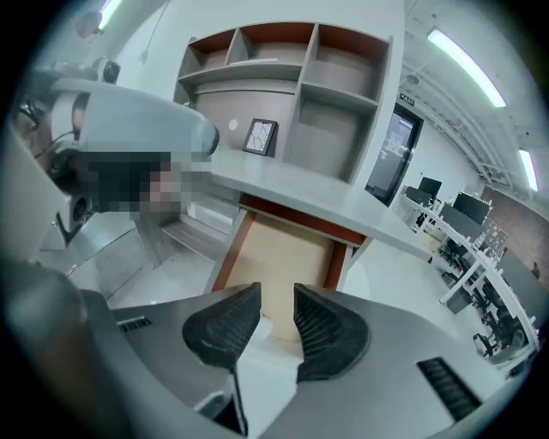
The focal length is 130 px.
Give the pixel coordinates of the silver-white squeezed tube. I can't find the silver-white squeezed tube in this picture.
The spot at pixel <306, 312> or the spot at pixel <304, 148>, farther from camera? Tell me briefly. Farther: the spot at pixel <304, 148>
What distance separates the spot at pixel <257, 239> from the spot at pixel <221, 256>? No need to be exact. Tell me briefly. Estimated: 8cm.
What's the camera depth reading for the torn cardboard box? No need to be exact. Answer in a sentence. I can't spot any torn cardboard box.
